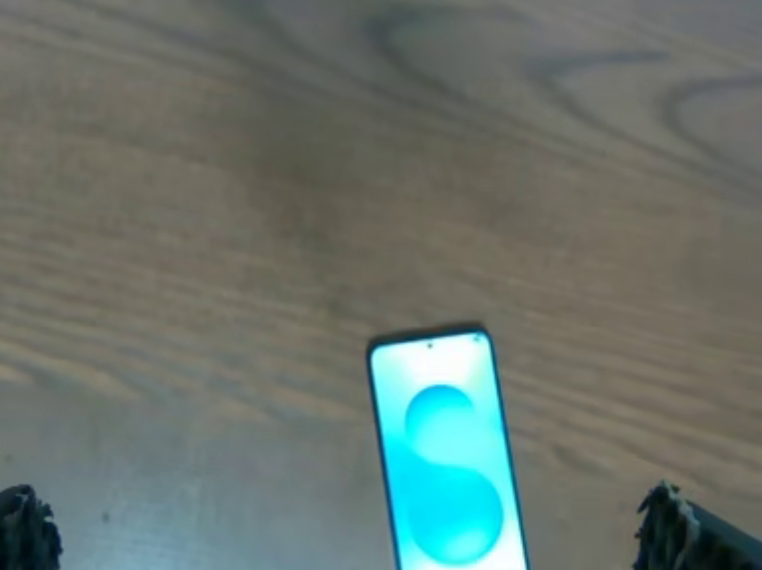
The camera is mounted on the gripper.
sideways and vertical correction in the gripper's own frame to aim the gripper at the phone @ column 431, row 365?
Right: 4.5 centimetres, down: 12.4 centimetres.
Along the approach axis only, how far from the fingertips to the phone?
25.1 centimetres.
